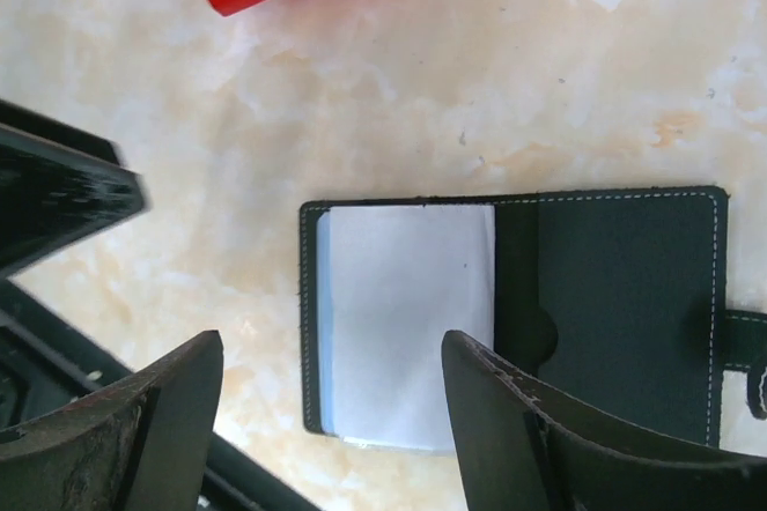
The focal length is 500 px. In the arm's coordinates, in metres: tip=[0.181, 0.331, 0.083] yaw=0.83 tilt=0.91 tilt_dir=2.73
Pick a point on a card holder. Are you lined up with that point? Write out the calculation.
Card holder: pixel (616, 323)
Where the gripper would land if it went straight down: (389, 319)
Gap right in the image ≈ 0.082 m
Gap up in the image ≈ 0.002 m
Image right, in the arm's axes = (cos(yaw), sin(yaw)) = (cos(0.83), sin(0.83)) = (0.675, 0.738)
Image up, in the arm's axes = (-sin(yaw), cos(yaw)) = (-0.738, 0.675)
Move = gap right * image right + gap up * image up = 0.082 * (0.675, 0.738) + 0.002 * (-0.738, 0.675) = (0.054, 0.062) m
Target = tip + move = (0.181, 0.331) + (0.054, 0.062) = (0.235, 0.393) m
Length of the move = sqrt(0.054^2 + 0.062^2) = 0.082 m
Lined up (within 0.02 m)? 0.082 >= 0.02, so no
